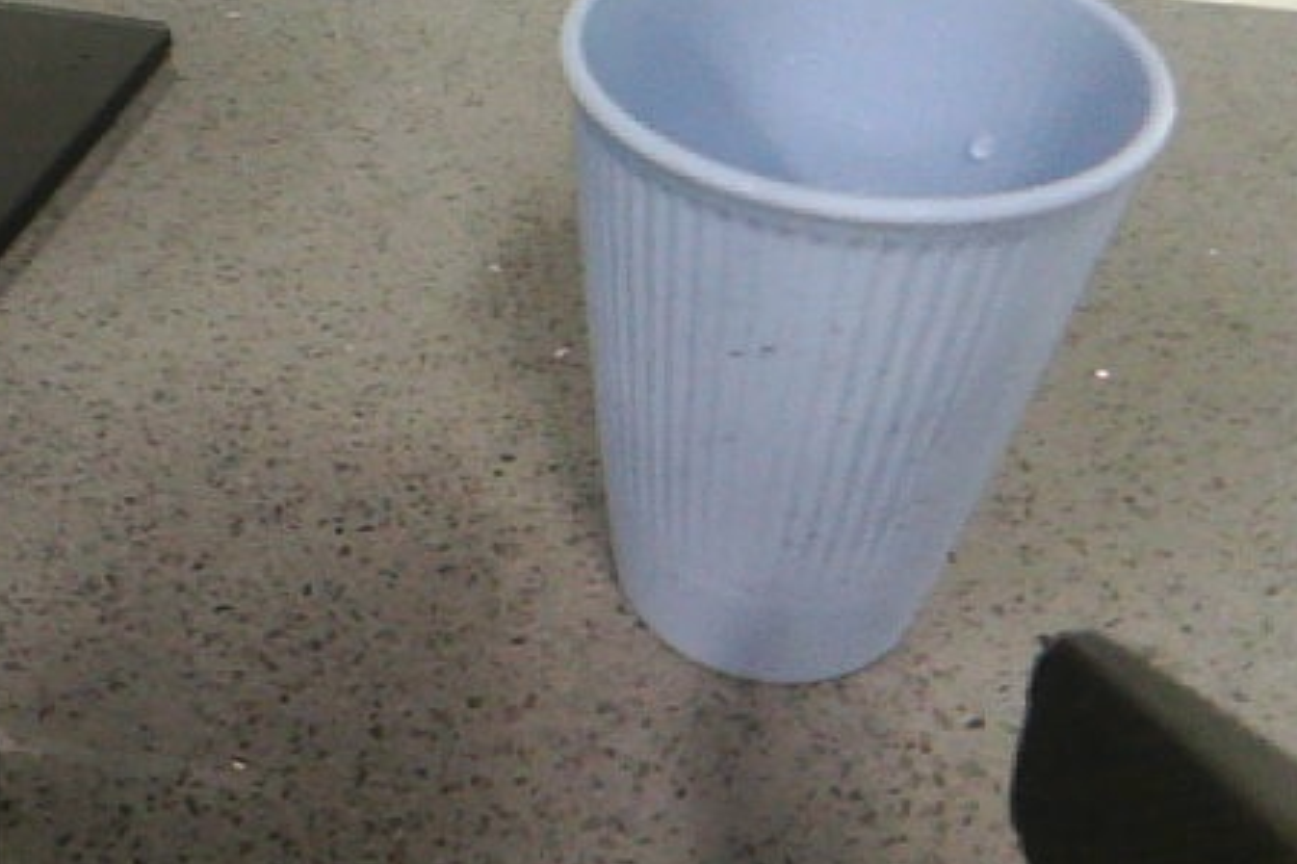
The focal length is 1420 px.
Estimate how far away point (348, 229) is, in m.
0.349
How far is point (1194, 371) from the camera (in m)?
0.312
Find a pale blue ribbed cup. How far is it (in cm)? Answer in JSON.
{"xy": [868, 145], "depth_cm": 23.8}
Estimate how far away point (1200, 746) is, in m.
0.092
